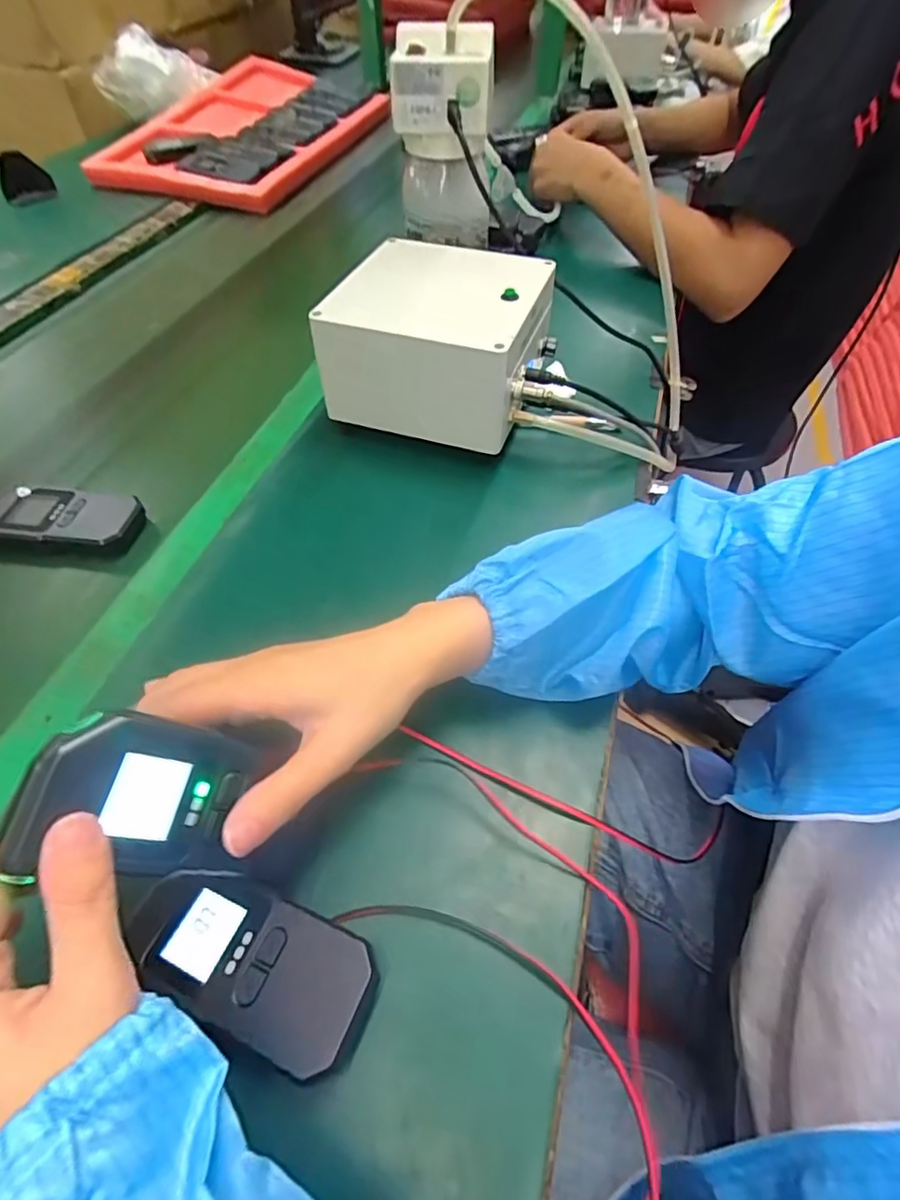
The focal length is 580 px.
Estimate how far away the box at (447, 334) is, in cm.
51.3
